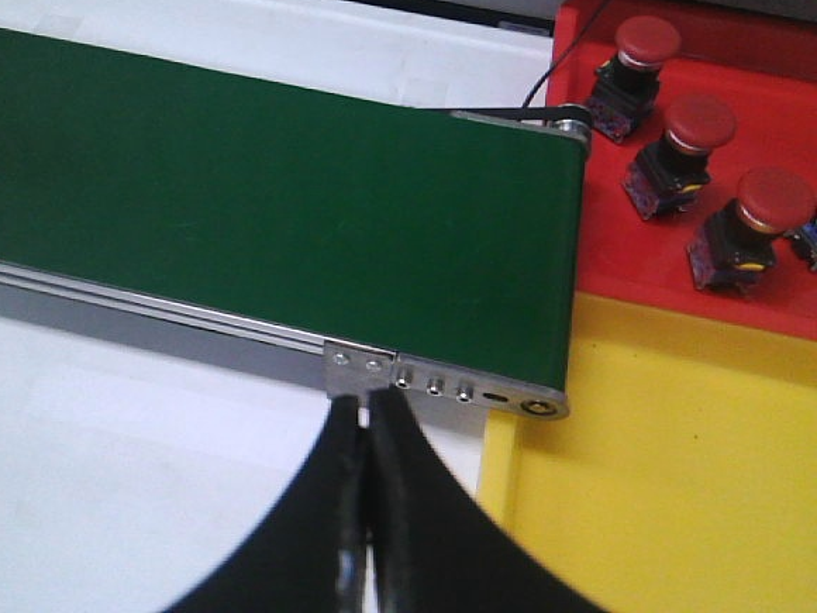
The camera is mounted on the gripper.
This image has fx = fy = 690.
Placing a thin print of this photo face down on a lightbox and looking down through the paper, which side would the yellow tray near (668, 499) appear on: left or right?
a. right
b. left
b
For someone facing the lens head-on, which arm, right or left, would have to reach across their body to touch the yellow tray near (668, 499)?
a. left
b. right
b
